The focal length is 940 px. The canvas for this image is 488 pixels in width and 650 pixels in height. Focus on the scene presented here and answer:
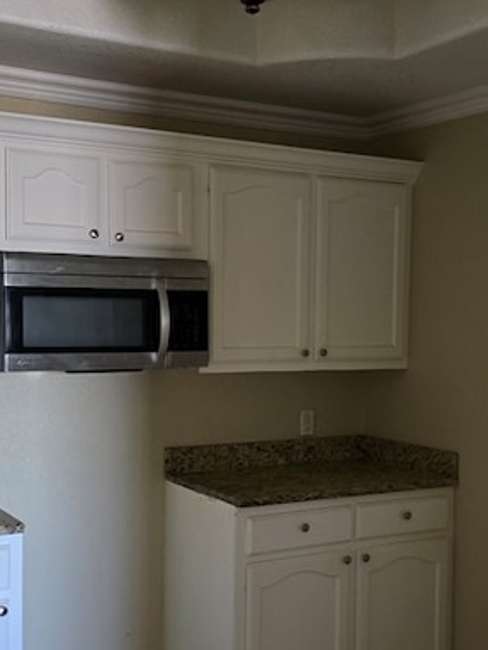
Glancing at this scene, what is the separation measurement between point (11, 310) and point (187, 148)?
34.3 inches

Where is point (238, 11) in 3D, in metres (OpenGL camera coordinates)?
(-0.02, 1.05, -3.20)

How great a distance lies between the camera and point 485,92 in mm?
3551

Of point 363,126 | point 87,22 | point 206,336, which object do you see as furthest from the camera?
point 363,126

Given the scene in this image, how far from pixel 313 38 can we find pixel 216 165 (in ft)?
1.92

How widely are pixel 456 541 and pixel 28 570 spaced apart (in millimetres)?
1687

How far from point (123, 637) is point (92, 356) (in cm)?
121

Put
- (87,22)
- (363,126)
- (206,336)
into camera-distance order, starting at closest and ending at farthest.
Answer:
1. (87,22)
2. (206,336)
3. (363,126)

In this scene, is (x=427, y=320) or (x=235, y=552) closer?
(x=235, y=552)

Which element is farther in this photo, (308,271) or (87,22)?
(308,271)

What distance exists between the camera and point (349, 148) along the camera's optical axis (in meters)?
4.27

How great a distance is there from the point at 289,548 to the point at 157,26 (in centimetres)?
184

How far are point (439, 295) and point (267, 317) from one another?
758 millimetres

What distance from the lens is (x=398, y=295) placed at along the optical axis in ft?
12.9

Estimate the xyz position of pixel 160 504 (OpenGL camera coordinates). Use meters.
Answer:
(-0.33, -0.72, -3.74)

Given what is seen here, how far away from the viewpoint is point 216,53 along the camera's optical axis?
10.4 ft

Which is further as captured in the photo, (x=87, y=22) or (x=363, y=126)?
(x=363, y=126)

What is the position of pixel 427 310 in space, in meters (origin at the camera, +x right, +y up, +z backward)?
(0.77, 0.06, -3.91)

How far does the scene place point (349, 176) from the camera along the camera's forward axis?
3.78 metres

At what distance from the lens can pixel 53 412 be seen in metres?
3.52

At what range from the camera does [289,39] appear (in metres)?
3.19

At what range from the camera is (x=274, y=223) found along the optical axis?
361 centimetres

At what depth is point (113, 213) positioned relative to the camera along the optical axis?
10.8 feet
